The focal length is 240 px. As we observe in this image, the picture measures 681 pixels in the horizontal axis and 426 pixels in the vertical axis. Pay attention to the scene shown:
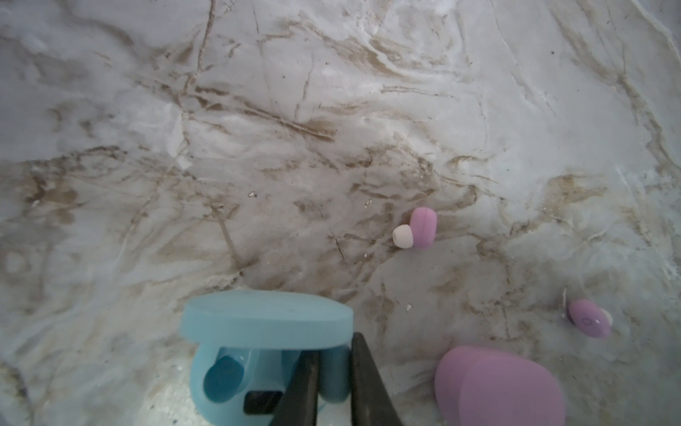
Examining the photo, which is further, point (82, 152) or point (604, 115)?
point (604, 115)

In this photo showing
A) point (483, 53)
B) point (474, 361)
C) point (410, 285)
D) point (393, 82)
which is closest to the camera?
point (474, 361)

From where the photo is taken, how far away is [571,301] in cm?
15.6

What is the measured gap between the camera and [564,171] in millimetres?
174

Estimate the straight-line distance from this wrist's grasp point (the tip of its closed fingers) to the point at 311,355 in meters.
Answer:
0.018

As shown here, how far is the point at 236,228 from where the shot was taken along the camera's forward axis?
122 mm

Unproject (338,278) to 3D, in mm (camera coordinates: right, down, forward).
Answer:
(2, 34, 128)

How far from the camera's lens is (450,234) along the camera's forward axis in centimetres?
14.6

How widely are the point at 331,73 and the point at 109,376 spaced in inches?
7.06

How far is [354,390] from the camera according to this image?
70mm

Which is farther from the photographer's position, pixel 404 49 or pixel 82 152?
pixel 404 49

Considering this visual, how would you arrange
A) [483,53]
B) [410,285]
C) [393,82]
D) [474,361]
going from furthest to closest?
[483,53] → [393,82] → [410,285] → [474,361]

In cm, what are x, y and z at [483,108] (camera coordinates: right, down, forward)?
(10.5, -6.7, 16.8)

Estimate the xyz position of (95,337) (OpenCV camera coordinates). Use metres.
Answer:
(-0.103, 0.051, 0.103)

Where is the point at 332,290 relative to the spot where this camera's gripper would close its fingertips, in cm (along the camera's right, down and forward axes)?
(0.0, -1.1, 3.2)

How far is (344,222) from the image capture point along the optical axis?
134 mm

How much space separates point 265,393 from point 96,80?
0.160 meters

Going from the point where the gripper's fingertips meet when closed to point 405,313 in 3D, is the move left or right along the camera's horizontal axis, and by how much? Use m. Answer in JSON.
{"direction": "right", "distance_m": 0.040}

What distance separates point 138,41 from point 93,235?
9.7cm

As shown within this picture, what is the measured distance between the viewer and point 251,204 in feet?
0.411

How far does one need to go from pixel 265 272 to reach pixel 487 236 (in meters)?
0.136

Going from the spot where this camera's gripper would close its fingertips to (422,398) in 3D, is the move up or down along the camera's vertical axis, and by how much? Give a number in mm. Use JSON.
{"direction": "down", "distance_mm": 43}

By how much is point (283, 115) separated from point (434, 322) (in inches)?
5.51

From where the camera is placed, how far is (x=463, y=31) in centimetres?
17.7

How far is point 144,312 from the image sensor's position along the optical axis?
4.25 inches

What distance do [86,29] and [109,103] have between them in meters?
0.040

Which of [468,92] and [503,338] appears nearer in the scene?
[503,338]
